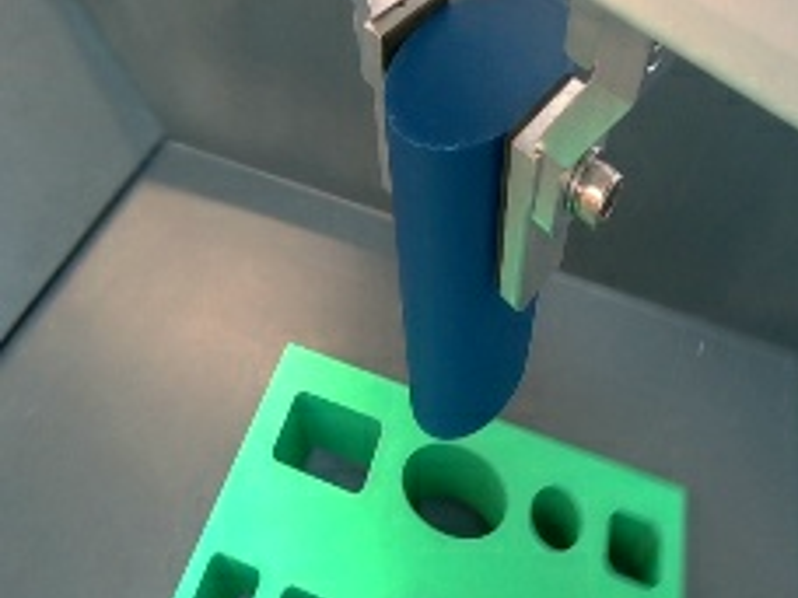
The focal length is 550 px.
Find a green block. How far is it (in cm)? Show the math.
Location: (334, 522)
Edge pixels: (190, 561), (680, 561)
Size in the image = 680 - 190 = 490 px
Actual size: about 23.8 cm
Depth = focal length * actual size / size in the image = 550 * 23.8 / 490 = 26.7 cm
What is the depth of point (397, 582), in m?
0.259
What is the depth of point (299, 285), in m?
0.406
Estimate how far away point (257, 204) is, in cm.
44.5
